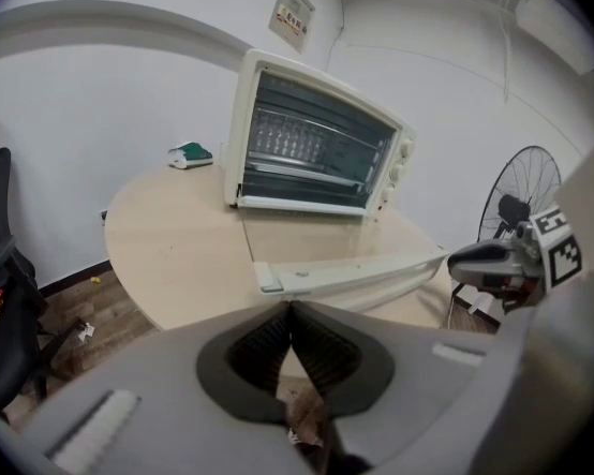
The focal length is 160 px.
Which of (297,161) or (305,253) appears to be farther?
(297,161)

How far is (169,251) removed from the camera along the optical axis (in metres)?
0.169

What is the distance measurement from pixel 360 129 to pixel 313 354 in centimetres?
39.8

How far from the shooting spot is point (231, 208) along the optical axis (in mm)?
300

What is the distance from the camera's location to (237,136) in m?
0.206

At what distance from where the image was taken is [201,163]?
0.490 m

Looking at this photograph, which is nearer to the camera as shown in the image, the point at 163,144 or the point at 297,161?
the point at 297,161

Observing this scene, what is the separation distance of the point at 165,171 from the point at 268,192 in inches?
14.94

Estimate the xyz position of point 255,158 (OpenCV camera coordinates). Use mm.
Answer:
(-120, -235, 433)

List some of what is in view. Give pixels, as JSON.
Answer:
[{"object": "wire rack", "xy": [308, 173]}]

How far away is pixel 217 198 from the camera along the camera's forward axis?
12.55 inches

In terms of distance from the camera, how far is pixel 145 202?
0.231 m

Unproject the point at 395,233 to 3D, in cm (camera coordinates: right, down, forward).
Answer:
(28.1, -0.9, 43.0)

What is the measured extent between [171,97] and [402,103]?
1624mm

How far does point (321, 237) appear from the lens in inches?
11.88

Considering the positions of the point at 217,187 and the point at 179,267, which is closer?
the point at 179,267

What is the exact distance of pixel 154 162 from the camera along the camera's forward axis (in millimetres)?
670

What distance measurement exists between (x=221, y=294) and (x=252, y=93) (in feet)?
0.879
